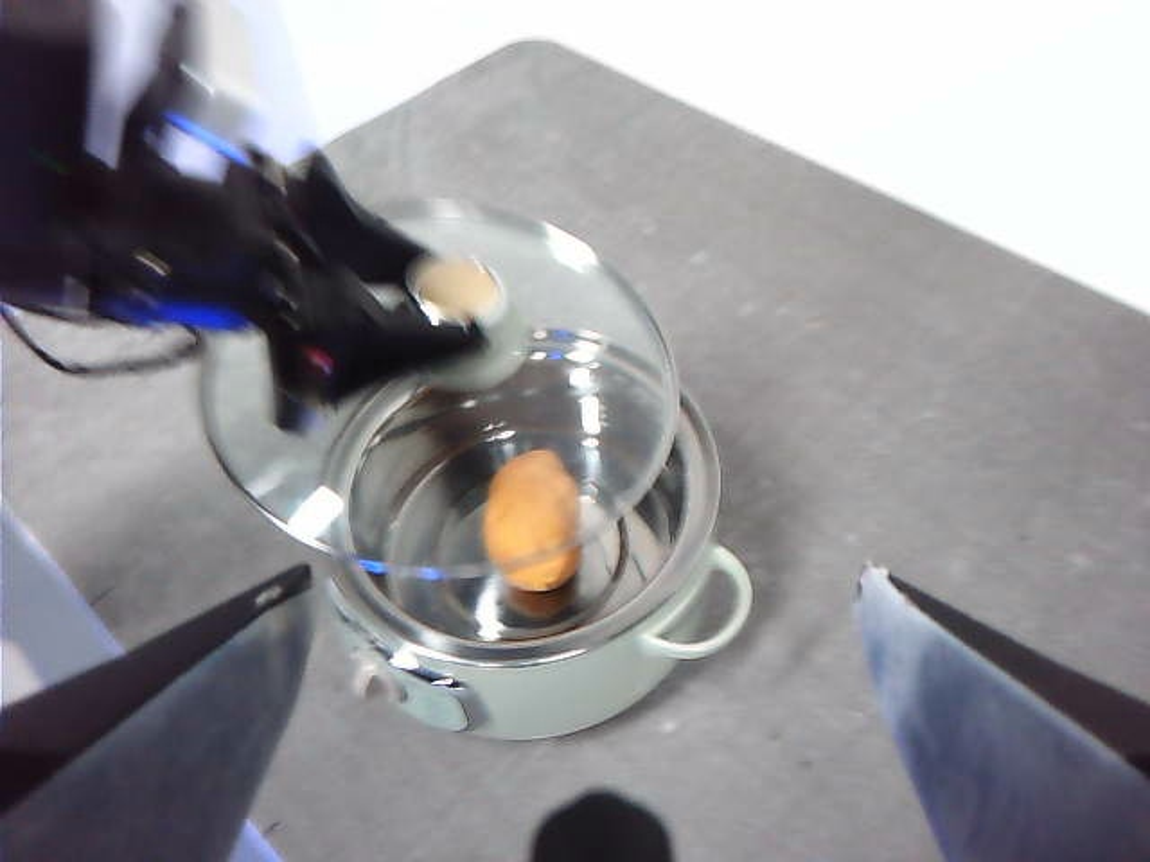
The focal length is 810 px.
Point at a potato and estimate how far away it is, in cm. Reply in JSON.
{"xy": [534, 518], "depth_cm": 49.8}
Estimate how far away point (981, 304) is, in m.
0.739
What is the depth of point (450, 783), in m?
0.505
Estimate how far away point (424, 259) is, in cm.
38.4
